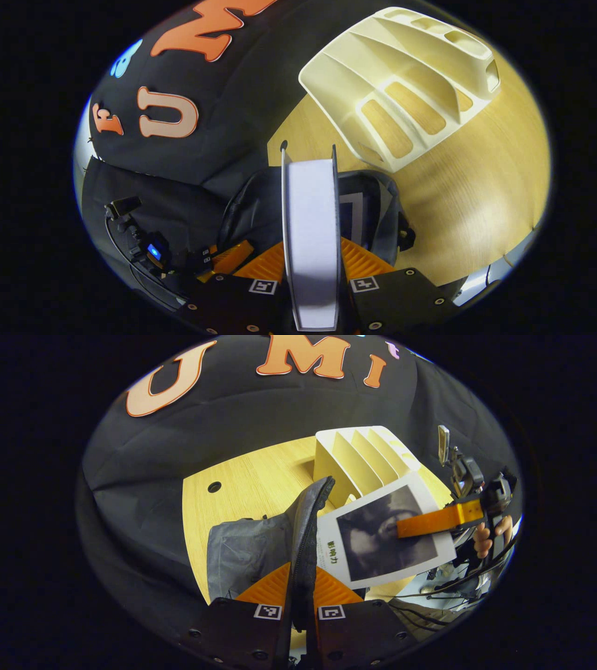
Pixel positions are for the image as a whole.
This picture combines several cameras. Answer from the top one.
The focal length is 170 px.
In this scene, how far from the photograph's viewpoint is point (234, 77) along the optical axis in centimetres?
42.4

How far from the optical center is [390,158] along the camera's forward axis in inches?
11.13

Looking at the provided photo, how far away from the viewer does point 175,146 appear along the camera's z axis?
1.921 feet

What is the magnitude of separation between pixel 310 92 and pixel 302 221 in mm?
259

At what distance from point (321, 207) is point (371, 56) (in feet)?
1.188

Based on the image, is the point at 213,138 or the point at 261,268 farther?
the point at 213,138

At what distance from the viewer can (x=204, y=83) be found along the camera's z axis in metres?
0.399

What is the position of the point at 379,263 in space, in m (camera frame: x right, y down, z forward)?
(0.055, 0.075, 0.081)

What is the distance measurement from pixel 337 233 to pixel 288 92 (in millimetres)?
606

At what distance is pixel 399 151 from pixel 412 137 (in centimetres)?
4.2

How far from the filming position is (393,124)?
0.942 feet

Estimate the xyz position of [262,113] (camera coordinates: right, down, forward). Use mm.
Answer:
(-153, -253, 628)

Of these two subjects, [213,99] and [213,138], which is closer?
[213,99]

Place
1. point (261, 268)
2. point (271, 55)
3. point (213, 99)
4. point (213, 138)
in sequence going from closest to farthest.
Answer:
1. point (261, 268)
2. point (271, 55)
3. point (213, 99)
4. point (213, 138)

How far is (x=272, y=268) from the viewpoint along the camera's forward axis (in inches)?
3.51

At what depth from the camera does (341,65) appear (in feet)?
0.850

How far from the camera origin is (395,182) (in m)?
0.261
